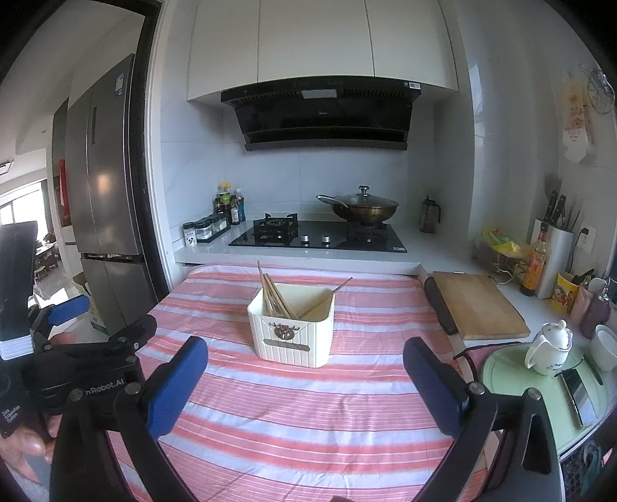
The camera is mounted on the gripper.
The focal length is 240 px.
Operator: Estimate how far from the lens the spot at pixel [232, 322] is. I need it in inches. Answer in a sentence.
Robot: The spot at pixel [232, 322] sits 24 inches from the camera.
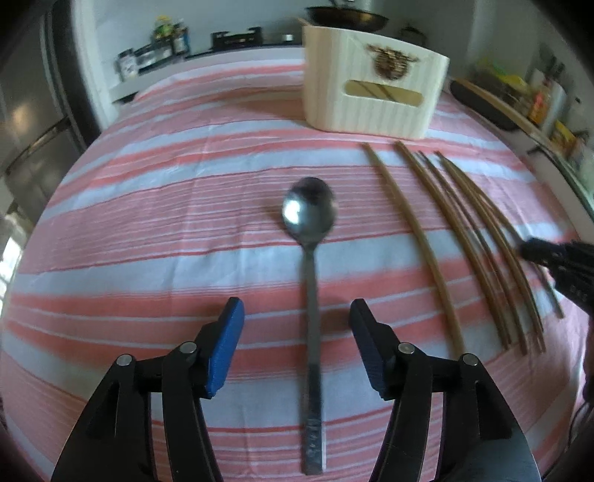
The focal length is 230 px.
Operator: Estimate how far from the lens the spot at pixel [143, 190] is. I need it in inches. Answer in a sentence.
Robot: The spot at pixel [143, 190] sits 7 inches from the camera.
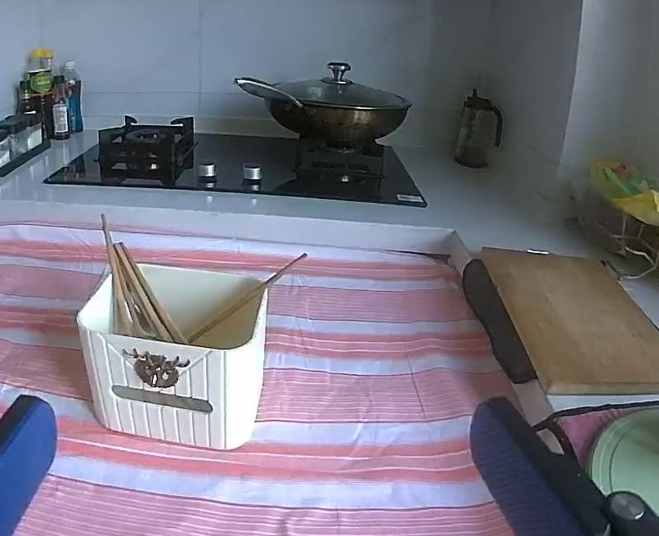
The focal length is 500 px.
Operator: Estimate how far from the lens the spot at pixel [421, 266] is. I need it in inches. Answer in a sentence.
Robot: The spot at pixel [421, 266] sits 33 inches from the camera.
